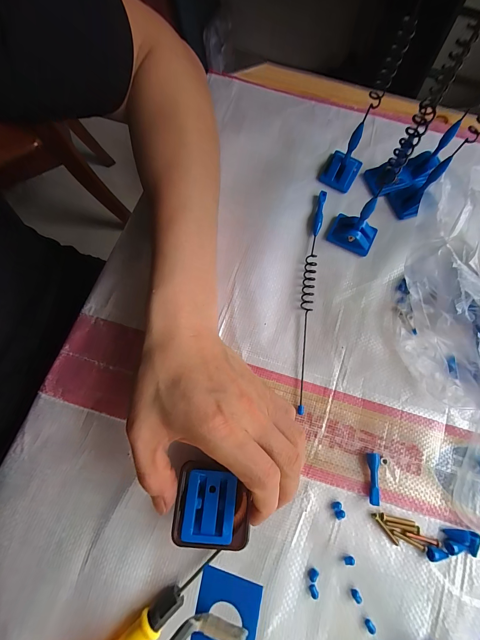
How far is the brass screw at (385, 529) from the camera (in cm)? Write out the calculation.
Opposite edges: (373, 512), (399, 545)
True span: about 3.3 cm
Span in pixels = sqrt((399 - 373)^2 + (545 - 512)^2) = 42 px
Focal length: about 280 px
Distance = focal length * true span / span in pixels = 280 * 3.3 / 42 = 22.0 cm
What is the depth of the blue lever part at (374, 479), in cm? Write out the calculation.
Opposite edges: (373, 452), (373, 506)
True span: about 4.3 cm
Span in pixels = 506 - 452 = 54 px
Distance = focal length * true span / span in pixels = 280 * 4.3 / 54 = 22.3 cm
